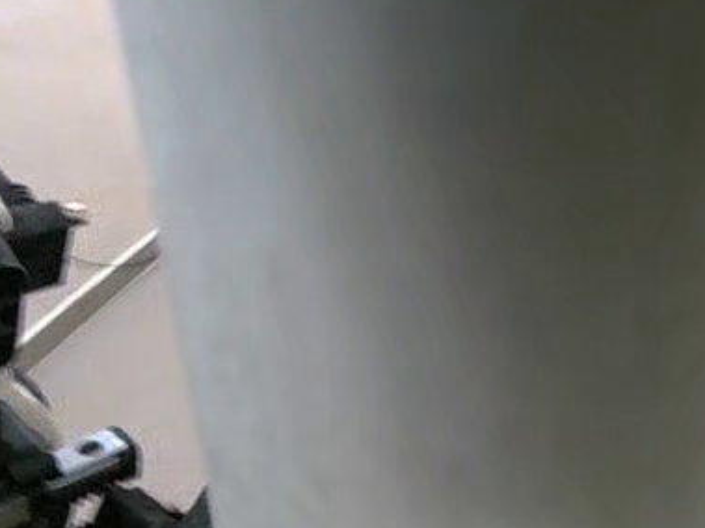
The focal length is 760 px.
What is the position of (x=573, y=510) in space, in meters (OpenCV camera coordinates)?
(0.014, 0.016, 0.047)

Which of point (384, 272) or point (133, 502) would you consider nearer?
point (384, 272)

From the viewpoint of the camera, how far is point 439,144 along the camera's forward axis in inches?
1.64

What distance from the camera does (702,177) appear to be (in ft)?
0.132

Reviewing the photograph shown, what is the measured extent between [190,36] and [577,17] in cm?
2.2

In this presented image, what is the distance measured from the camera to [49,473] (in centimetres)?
17.3

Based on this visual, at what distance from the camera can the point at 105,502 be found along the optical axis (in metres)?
0.190

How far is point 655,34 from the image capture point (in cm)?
3.8

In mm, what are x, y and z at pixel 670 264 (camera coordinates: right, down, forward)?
(18, 0, 42)

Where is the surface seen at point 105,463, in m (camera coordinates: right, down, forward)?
(-0.060, 0.049, 0.185)

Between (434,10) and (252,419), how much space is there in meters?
0.030

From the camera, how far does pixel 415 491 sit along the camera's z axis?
49 mm

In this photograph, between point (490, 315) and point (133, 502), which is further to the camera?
point (133, 502)

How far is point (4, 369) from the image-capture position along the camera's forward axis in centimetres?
17.7

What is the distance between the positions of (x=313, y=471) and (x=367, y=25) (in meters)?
0.029

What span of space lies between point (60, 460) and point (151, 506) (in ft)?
0.083

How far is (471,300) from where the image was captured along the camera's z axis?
4.4cm

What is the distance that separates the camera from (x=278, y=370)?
51 mm

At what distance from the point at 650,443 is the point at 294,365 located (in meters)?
0.023
